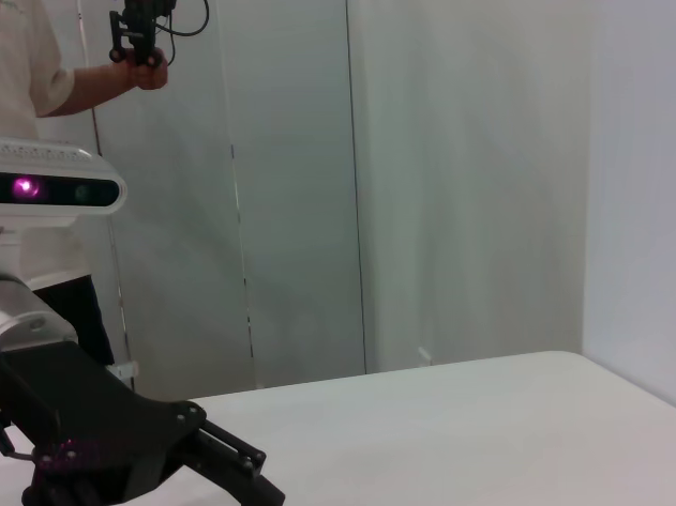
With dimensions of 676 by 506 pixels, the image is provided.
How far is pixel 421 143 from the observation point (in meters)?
1.47

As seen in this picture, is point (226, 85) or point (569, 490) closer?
point (569, 490)

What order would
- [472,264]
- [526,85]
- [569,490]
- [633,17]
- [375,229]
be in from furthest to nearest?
[375,229]
[472,264]
[526,85]
[633,17]
[569,490]

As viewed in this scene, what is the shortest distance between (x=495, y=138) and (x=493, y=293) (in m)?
0.30

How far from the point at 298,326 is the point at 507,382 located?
1.36 metres

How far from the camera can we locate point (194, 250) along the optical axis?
190.8 centimetres

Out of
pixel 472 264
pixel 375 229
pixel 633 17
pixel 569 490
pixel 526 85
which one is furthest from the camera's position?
pixel 375 229

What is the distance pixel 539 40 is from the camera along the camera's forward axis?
3.309ft

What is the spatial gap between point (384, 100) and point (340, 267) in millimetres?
564

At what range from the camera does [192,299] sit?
6.336 ft

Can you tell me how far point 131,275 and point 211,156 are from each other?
41.4 centimetres

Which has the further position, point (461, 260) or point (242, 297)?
point (242, 297)

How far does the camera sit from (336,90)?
74.25 inches

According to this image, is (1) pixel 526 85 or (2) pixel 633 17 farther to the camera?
(1) pixel 526 85

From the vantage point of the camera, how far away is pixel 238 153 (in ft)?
6.17

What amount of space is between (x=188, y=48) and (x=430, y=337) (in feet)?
3.37

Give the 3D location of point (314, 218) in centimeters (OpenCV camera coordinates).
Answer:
(-7.1, -10.3, 194.9)

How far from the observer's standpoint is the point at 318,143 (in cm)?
190.7

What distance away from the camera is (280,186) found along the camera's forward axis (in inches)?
75.47

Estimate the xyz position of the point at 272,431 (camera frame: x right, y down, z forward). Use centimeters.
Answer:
(-5.9, 16.2, 58.9)

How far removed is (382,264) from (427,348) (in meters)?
0.32

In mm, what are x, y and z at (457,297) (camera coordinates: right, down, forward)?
(260, 98, 1401)

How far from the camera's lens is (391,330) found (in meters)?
1.83
